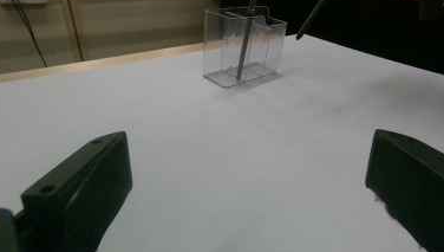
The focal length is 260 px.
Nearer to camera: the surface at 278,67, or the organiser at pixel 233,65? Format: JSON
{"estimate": "organiser at pixel 233,65"}
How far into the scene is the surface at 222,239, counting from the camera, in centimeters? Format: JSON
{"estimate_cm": 18.1}
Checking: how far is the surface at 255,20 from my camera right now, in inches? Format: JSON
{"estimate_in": 13.9}
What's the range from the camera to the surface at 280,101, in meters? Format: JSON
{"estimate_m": 0.365}
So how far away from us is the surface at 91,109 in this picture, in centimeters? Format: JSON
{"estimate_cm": 30.6}
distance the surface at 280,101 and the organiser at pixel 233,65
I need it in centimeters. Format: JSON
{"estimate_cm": 8.4}
